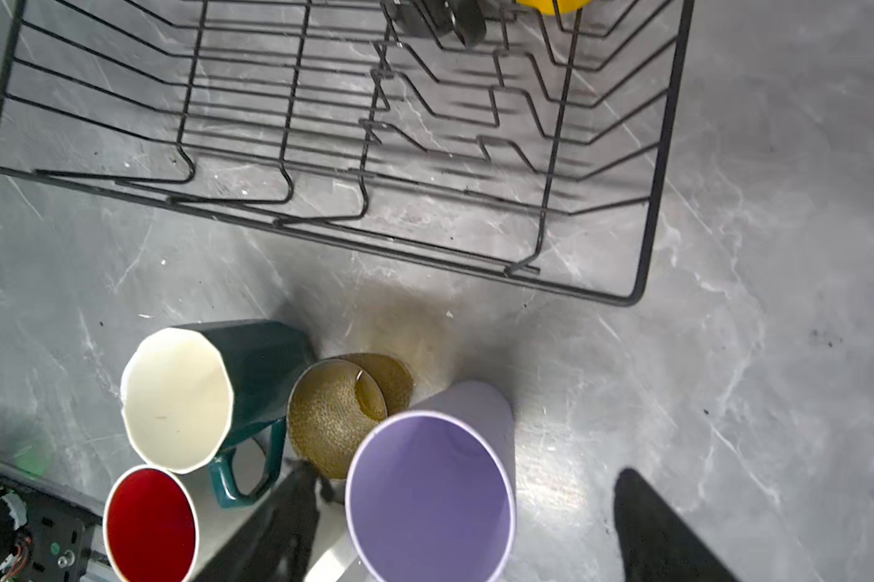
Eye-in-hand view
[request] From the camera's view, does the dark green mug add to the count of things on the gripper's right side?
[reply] No.
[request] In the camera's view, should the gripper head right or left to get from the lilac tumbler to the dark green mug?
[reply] Left.
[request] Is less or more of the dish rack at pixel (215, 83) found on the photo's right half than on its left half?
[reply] Less.
